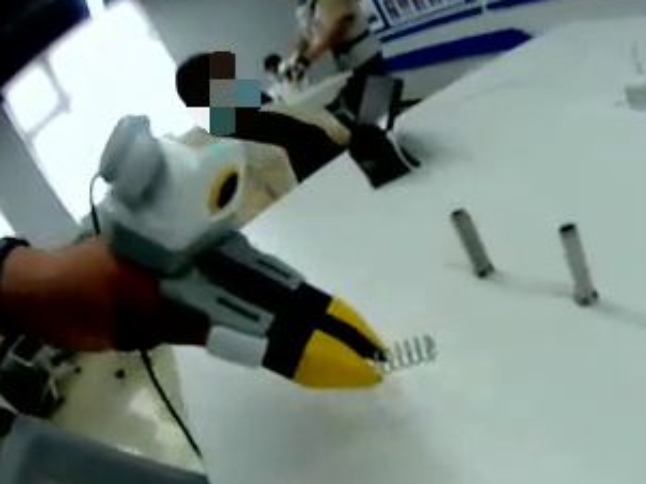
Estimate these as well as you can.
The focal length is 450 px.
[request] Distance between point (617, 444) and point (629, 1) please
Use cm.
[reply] 239.5 centimetres.
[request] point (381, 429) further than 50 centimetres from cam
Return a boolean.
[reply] False
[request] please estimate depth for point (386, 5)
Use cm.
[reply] 333.7 centimetres.
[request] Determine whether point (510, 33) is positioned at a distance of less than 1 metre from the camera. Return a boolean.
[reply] False
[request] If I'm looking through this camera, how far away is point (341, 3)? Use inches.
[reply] 89.8 inches.
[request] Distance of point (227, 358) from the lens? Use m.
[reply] 0.226 metres.
